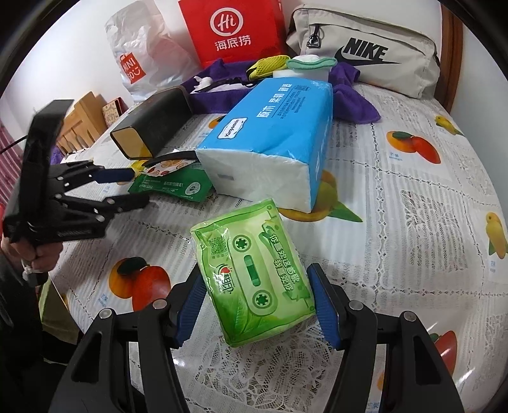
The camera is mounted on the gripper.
Question: With col = 1 - int(2 * x / width), which index would the purple cloth at pixel (351,106) get, column 1 or column 0?
Answer: Column 0

Question: In an unaltered print of this photo, which half, right or left, should you tell a friend to check for the part of the purple cloth at pixel (351,106)?
Answer: Right

